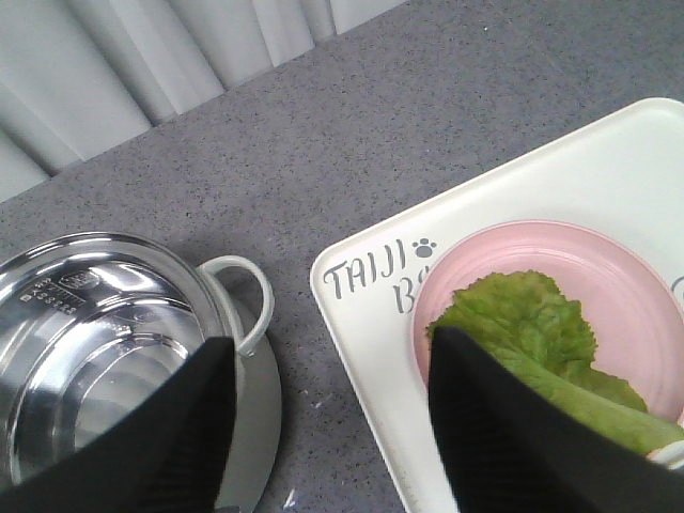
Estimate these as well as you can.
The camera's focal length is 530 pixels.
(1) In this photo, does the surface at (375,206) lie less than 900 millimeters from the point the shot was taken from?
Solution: yes
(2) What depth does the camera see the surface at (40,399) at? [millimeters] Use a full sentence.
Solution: The range from the camera to the surface at (40,399) is 433 millimeters.
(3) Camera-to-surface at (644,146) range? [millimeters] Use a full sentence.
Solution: Measured from the camera, the surface at (644,146) is 474 millimeters away.
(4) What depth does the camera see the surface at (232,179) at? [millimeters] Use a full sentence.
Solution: The camera is separated from the surface at (232,179) by 565 millimeters.
